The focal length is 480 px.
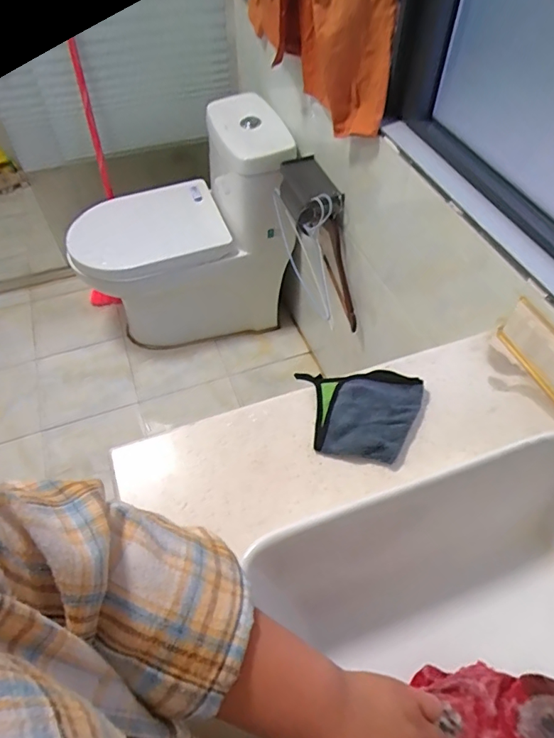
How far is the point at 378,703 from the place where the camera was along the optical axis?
315 millimetres

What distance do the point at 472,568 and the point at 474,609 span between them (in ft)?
0.12

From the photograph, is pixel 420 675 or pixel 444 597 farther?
pixel 444 597

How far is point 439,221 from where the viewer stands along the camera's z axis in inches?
32.47

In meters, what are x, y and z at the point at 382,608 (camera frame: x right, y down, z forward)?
(0.101, 0.228, 0.456)

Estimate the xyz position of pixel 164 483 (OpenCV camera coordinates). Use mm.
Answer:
(-130, 133, 554)

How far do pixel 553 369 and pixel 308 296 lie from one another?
1036mm

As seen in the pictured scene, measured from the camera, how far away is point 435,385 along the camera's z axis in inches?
25.57

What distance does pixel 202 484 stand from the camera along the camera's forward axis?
55.8 centimetres

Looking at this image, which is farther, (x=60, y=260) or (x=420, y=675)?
(x=60, y=260)

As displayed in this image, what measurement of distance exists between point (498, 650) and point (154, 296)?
49.65 inches

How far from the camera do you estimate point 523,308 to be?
25.39 inches

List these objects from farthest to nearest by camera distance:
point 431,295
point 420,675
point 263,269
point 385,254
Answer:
point 263,269 → point 385,254 → point 431,295 → point 420,675

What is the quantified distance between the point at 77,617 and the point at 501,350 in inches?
24.29

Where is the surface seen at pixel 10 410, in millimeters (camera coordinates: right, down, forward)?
(-768, 120, 1379)

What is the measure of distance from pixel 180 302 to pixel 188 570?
1271 millimetres

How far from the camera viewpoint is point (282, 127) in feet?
4.62

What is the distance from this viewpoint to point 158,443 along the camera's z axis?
0.59 metres

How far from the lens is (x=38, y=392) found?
4.700 ft

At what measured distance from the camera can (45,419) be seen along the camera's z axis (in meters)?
1.43

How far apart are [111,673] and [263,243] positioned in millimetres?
1266

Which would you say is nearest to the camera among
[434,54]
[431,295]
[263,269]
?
[434,54]
